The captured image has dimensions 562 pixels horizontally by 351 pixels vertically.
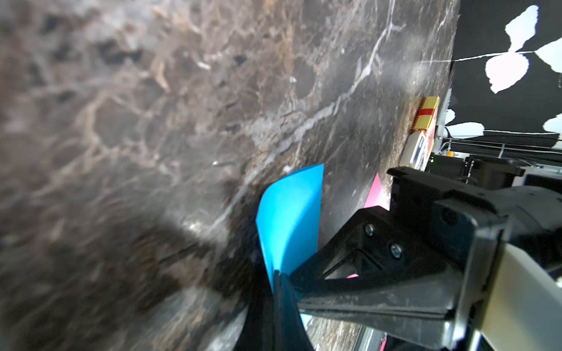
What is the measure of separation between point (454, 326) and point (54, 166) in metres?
0.145

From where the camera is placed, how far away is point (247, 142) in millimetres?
73

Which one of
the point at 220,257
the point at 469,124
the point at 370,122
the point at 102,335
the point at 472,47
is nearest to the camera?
the point at 102,335

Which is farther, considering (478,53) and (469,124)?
(469,124)

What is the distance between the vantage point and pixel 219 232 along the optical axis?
71 mm

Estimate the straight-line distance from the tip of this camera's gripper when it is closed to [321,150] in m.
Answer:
0.068

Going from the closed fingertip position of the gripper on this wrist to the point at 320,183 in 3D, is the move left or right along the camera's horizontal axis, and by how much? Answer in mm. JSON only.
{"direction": "right", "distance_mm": 25}

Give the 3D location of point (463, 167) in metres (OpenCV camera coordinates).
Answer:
(0.365, -0.006, 0.381)

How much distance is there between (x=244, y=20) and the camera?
62 mm

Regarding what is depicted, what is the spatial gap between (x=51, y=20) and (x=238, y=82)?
4.1 cm

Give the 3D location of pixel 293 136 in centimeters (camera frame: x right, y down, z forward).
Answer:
(0.8, -1.5, 9.2)

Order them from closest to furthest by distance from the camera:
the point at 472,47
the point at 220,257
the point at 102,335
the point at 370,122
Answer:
the point at 102,335 → the point at 220,257 → the point at 370,122 → the point at 472,47

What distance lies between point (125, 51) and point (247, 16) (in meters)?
0.038

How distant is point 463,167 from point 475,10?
35.4 centimetres

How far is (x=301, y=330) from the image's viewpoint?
0.063m

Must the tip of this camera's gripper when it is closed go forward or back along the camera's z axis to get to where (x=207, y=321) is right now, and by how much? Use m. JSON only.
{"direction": "back", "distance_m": 0.019}

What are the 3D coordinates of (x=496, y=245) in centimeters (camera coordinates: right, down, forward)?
(9.0, 2.9, 8.0)

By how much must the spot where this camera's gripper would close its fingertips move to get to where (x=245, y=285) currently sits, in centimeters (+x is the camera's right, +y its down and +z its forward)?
(-1.4, -0.2, -0.7)

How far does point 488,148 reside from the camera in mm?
665

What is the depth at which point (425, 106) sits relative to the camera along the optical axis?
30.3 cm

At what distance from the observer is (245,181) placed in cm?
7.6

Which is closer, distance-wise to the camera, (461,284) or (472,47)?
(461,284)

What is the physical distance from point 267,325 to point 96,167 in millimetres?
65

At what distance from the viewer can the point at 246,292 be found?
0.293ft

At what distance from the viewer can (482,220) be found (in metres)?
0.079

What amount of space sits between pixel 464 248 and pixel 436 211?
18 mm
